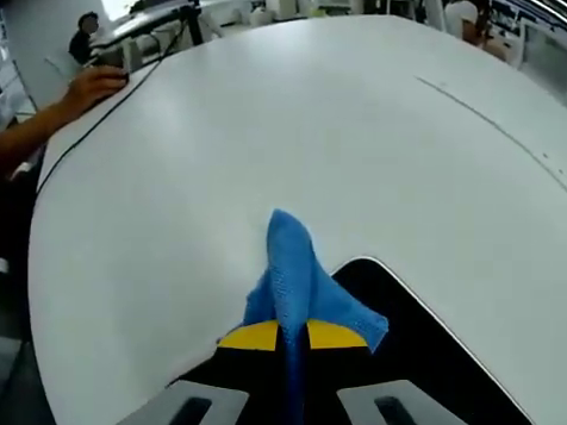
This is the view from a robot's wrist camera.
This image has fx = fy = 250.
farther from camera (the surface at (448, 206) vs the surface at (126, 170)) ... The surface at (126, 170).
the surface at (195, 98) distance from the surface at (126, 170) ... 14.3 centimeters.
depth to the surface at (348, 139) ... 22.5 centimeters.
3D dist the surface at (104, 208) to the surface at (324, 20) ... 74.1 centimeters.
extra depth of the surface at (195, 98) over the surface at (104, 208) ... 10.4 centimeters.
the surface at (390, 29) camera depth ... 53.6 centimeters.
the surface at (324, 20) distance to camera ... 57.9 centimeters.
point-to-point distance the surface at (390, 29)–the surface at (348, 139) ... 60.9 centimeters.
